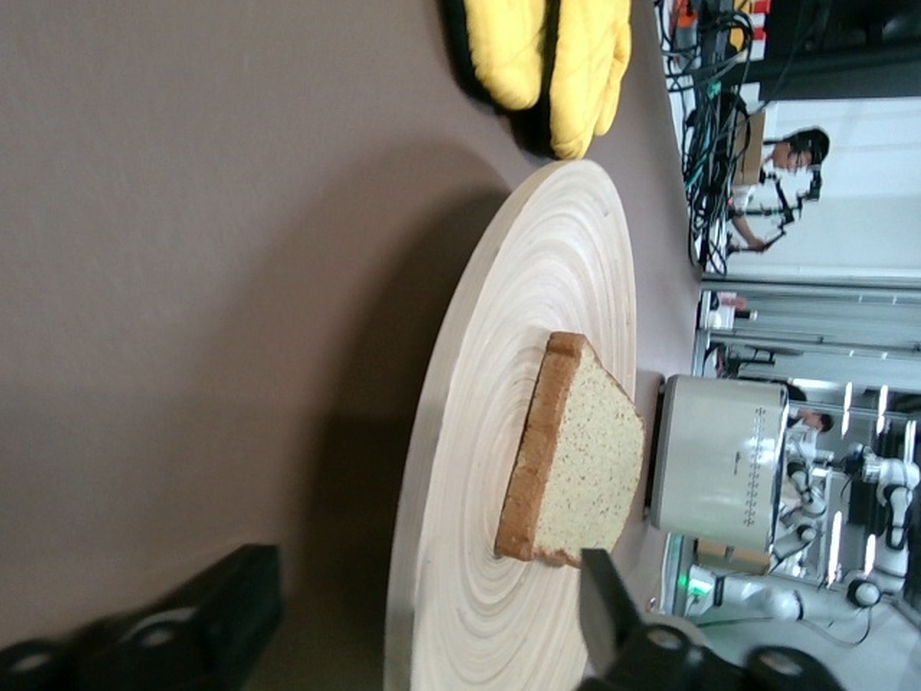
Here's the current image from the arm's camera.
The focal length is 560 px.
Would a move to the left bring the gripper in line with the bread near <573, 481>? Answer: Nope.
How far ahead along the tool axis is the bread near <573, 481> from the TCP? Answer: Around 122 millimetres to go.
